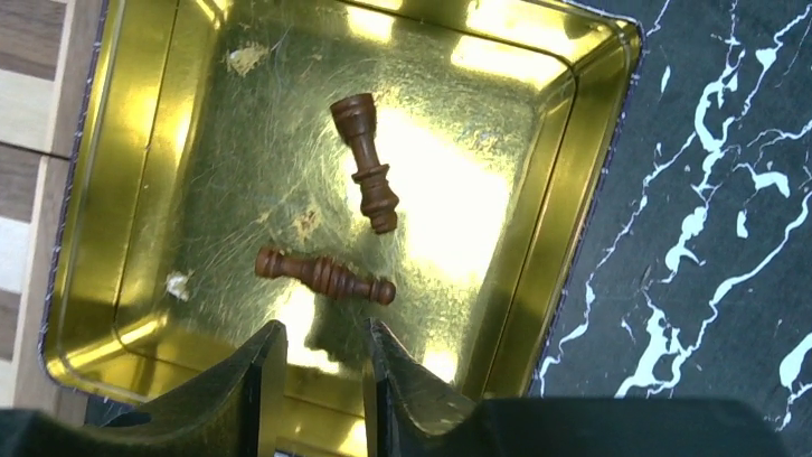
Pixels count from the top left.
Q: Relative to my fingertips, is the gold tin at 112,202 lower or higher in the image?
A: The gold tin at 112,202 is higher in the image.
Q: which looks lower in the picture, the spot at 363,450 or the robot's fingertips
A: The spot at 363,450 is lower in the picture.
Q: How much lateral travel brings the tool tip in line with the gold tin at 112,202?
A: For the gold tin at 112,202: 8.2 cm left.
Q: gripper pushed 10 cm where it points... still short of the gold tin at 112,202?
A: no
